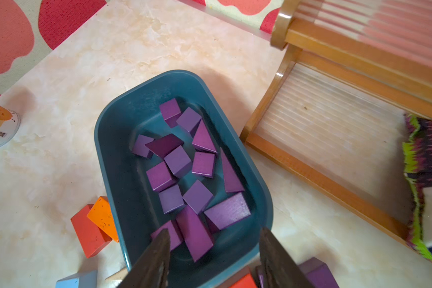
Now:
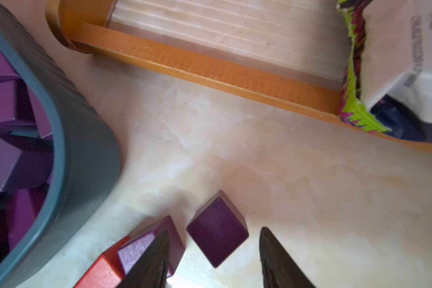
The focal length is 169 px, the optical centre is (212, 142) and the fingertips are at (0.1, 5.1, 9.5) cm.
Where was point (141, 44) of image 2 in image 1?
[285, 156]
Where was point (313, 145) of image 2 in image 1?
[380, 249]
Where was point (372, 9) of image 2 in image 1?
[429, 192]
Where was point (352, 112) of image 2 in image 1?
[417, 245]
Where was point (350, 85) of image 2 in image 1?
[416, 229]
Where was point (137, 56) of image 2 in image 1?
[284, 163]
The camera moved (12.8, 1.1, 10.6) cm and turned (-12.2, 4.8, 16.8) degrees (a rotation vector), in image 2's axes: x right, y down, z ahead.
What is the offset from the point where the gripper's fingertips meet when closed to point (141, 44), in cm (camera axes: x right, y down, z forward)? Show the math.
In image 1: (285, 156)
Lens distortion: small
With the camera's turn undone = (285, 156) rotated by (12.2, -4.8, -16.8) degrees = (266, 101)
Shift in x = 266 - 141 = 125 px
Pixels from centre = 266 - 212 = 54 px
Depth = (focal length · move right - pixels from centre · move ahead) / shift = (169 · 12.8 - 54 · 10.6) / 125 = (2163.2 - 572.4) / 125 = 1590.8 / 125 = 12.7 cm
Right of the camera ≈ -5.3 cm
Down from the camera ≈ -6.9 cm
From the fingertips = (right, down, depth) - fingertips = (-5.3, -6.9, 12.7) - (0.1, 5.1, 9.5) = (-5.4, -12.0, 3.2) cm
Would closing now pinch that exact spot? no
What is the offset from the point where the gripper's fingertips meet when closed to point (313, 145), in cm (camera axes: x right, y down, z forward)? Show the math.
In image 1: (380, 249)
Lens distortion: small
With the camera's turn undone = (380, 249) rotated by (12.2, -4.8, -16.8) degrees = (359, 157)
Shift in x = 359 - 313 = 46 px
Pixels from centre = 359 - 212 = 147 px
Depth = (focal length · move right - pixels from centre · move ahead) / shift = (169 · 12.8 - 147 · 10.6) / 46 = (2163.2 - 1558.2) / 46 = 605 / 46 = 13.2 cm
Right of the camera = (x - centre x) · depth / focal length = (313 - 212) · 13.2 / 169 = 7.9 cm
Down from the camera = (y - centre y) · depth / focal length = (145 - 142) · 13.2 / 169 = 0.2 cm
From the fingertips = (right, down, depth) - fingertips = (7.9, 0.2, 13.2) - (0.1, 5.1, 9.5) = (7.8, -4.9, 3.7) cm
Would closing now pinch that exact spot? no
